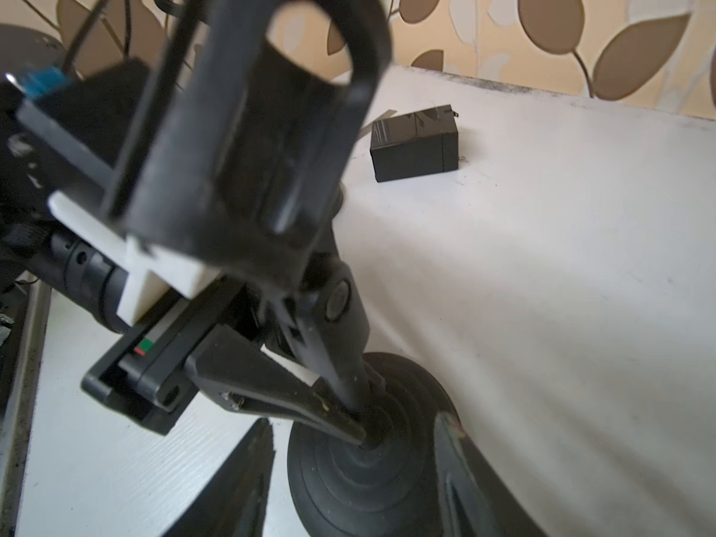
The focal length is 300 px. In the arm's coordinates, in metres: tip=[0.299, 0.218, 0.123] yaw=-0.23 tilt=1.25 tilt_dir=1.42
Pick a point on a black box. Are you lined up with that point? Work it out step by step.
Black box: pixel (415, 140)
Where the gripper would land if lowered straight down: (389, 497)
Gap right in the image ≈ 0.058 m
Gap up in the image ≈ 0.304 m
Image right, in the arm's axes = (cos(yaw), sin(yaw)) = (cos(-0.23), sin(-0.23)) = (0.974, -0.228)
Image up, in the arm's axes = (-sin(yaw), cos(yaw)) = (0.228, 0.974)
Move = gap right × image right + gap up × image up = 0.058 × (0.974, -0.228) + 0.304 × (0.228, 0.974) = (0.126, 0.283) m
Target = tip + move = (0.299, 0.218) + (0.126, 0.283) = (0.425, 0.501) m
Length of the move = √(0.126² + 0.283²) = 0.310 m
Lined up (within 0.02 m)? 0.310 ≥ 0.02, so no
